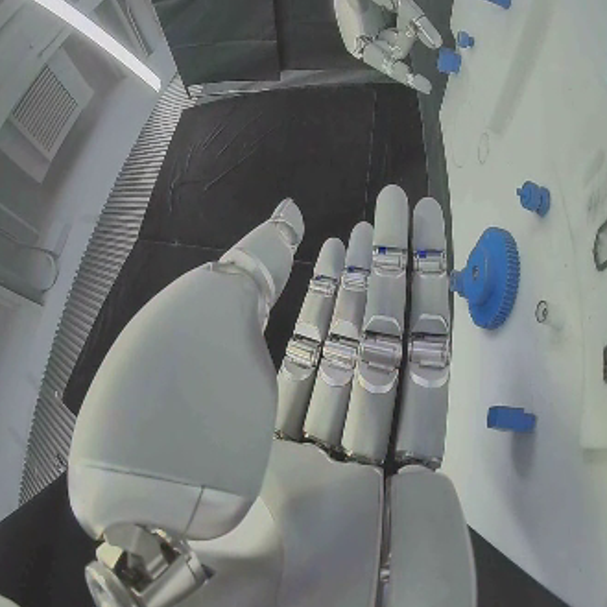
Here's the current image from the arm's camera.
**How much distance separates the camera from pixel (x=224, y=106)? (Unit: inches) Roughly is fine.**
45 in.

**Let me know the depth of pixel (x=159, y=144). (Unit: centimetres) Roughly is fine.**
127 cm.

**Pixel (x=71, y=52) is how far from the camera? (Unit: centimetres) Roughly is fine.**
107 cm.

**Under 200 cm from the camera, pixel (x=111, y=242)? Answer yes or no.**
Yes.

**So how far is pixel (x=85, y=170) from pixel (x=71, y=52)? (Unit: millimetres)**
936 mm.

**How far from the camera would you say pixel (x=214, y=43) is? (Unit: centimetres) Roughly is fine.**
98 cm.

